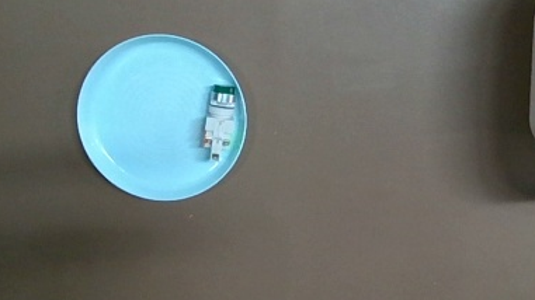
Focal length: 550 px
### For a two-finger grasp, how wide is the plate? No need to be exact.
18 cm.

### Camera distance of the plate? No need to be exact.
60 cm.

